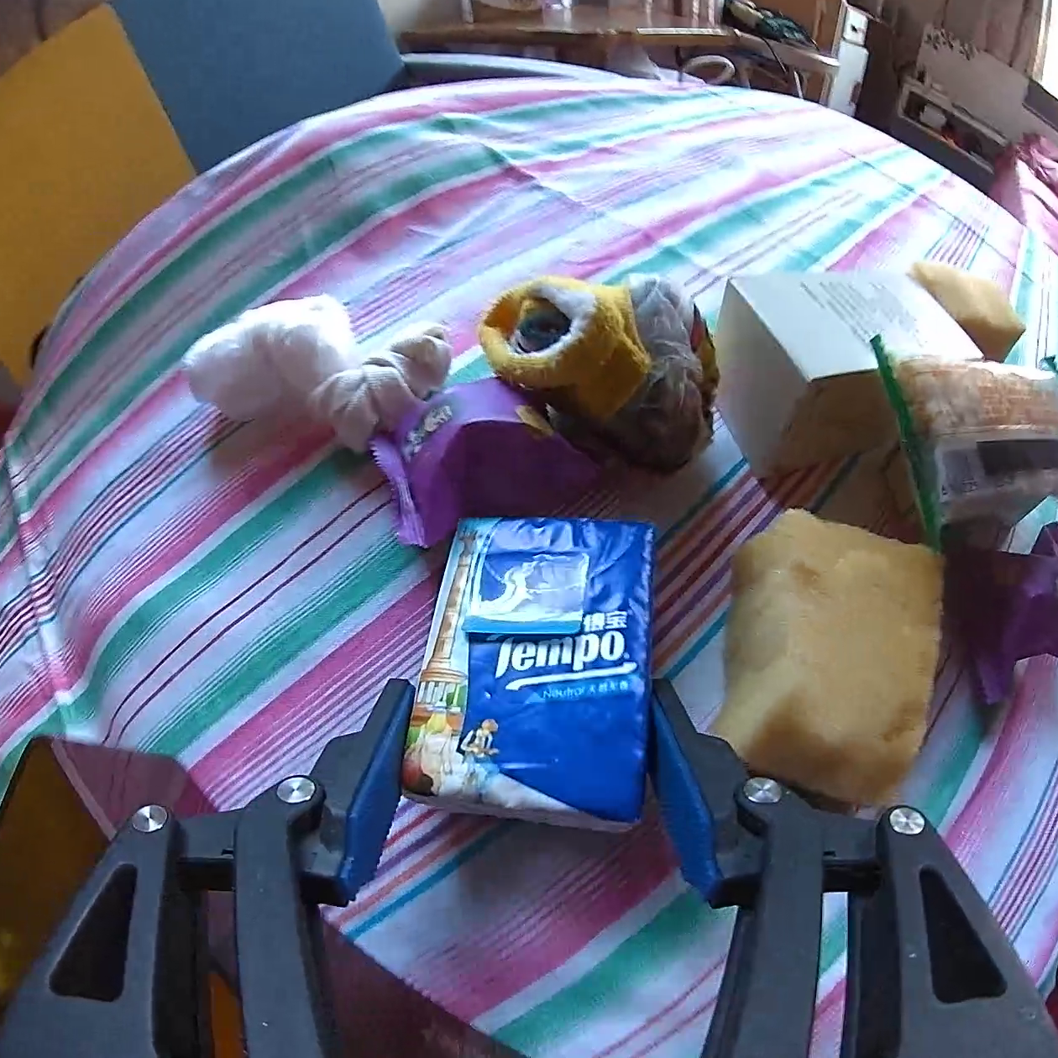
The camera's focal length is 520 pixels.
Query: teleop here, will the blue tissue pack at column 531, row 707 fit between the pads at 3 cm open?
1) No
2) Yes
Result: 1
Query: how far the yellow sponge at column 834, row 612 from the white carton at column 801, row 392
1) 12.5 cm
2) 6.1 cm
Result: 2
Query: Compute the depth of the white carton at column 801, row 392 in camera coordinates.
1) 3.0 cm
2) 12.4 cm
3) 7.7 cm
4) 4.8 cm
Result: 2
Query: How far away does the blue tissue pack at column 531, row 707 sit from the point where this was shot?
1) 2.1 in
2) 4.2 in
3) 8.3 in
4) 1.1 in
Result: 2
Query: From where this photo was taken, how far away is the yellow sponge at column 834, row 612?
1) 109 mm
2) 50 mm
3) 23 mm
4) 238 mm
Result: 1
